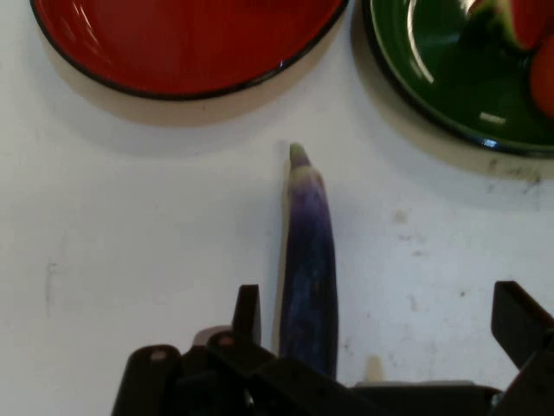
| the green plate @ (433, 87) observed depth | 37.1 centimetres |
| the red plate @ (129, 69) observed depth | 39.6 centimetres |
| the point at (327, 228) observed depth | 32.6 centimetres |
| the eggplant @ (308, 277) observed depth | 31.2 centimetres |
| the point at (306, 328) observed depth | 30.2 centimetres |
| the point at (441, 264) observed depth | 34.1 centimetres |
